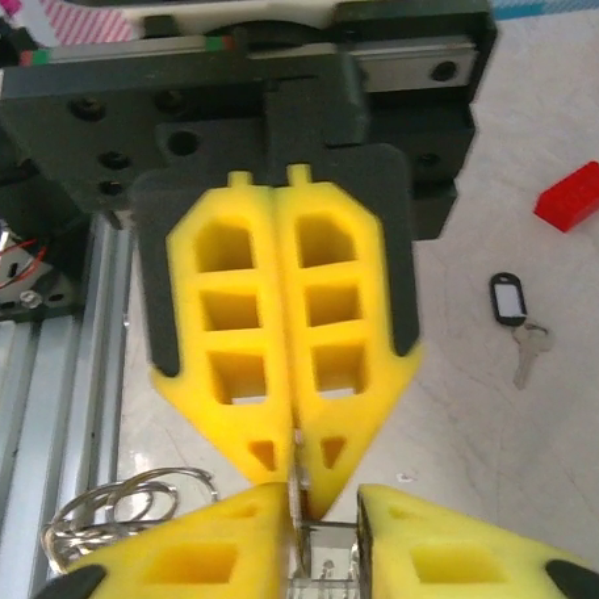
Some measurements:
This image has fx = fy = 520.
Input: Is a small leftward camera yaw a good way to centre the red block at pixel (565, 204)?
Output: no
Input: If you had to nudge the small silver key at pixel (533, 338) into the gripper's reach, which direction, left or right, in the camera frame would you nudge it?
Output: left
Input: Using screen coordinates where y increases downward, is the dy needed to move a cursor from the small silver key at pixel (533, 338) to the red block at pixel (565, 204) negative or positive?
Output: negative
Input: If a plan requires the red block at pixel (565, 204) to be left of the gripper in the camera view, is that requirement met?
Output: no
